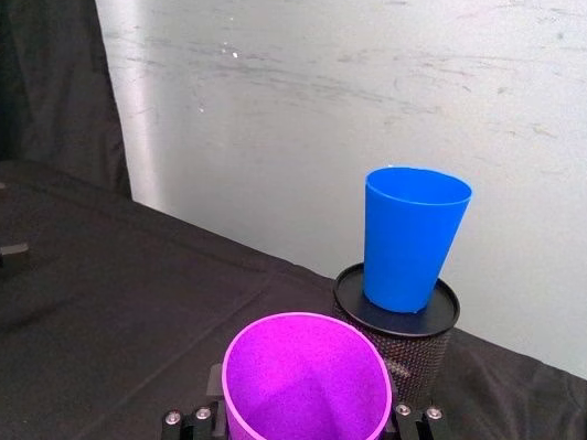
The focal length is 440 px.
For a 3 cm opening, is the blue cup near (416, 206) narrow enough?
no

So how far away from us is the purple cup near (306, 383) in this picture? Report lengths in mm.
163 mm

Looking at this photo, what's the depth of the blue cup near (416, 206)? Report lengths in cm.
23.8 cm

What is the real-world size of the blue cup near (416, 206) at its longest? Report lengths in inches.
3.7 in

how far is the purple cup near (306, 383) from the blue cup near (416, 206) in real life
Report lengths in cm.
12.4 cm

